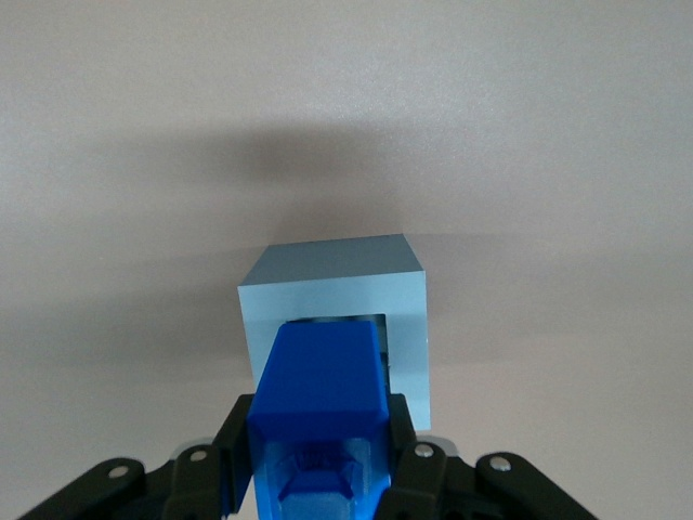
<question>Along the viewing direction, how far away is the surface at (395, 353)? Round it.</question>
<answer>around 21cm</answer>
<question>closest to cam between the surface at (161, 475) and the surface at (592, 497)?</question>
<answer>the surface at (161, 475)</answer>
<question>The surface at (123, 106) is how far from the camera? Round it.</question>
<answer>around 25cm</answer>
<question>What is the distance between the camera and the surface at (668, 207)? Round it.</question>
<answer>around 27cm</answer>
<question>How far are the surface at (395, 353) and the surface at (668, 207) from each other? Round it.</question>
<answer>around 21cm</answer>
